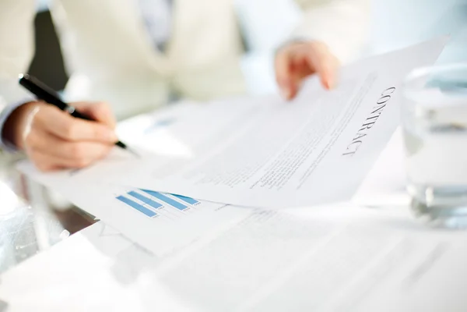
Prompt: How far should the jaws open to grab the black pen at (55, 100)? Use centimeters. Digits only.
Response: 1.1

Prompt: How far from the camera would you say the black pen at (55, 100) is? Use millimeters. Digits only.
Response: 556

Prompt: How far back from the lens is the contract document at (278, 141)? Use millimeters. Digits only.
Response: 509

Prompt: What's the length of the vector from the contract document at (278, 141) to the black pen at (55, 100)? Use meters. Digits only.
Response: 0.223

